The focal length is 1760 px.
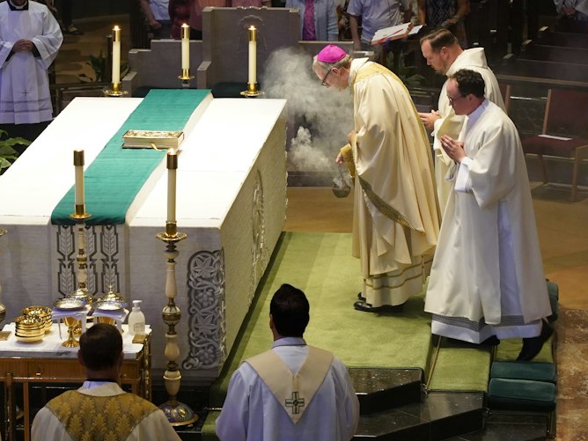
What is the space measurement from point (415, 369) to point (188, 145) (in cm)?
198

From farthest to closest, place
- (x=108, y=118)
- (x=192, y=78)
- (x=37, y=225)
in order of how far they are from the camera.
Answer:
(x=192, y=78) > (x=108, y=118) > (x=37, y=225)

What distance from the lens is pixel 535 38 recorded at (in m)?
16.3

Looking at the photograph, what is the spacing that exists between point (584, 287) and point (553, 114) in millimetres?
2705

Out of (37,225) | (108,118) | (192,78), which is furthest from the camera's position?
(192,78)

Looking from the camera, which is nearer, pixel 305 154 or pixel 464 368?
pixel 464 368

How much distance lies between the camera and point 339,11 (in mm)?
14619

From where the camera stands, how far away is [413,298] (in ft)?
34.0

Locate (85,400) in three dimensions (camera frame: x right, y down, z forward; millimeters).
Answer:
(-732, 633, 6226)

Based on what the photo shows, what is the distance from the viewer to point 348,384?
6627 millimetres

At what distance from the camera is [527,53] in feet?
51.6

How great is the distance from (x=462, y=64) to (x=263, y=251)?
1627 mm

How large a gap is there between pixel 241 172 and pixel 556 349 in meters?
2.28

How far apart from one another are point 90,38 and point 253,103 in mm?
8366

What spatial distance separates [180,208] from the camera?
8.82m

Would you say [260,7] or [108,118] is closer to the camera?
[108,118]

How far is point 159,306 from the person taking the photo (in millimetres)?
8731

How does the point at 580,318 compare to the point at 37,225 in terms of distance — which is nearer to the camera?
the point at 37,225

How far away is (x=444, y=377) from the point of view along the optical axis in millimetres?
9334

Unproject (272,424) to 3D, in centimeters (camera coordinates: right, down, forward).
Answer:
(-8, 75, 652)

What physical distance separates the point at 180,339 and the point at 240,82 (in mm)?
4586

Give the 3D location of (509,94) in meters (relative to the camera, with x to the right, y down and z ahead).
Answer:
(1.71, -1.00, 13.98)

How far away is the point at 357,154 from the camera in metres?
9.84
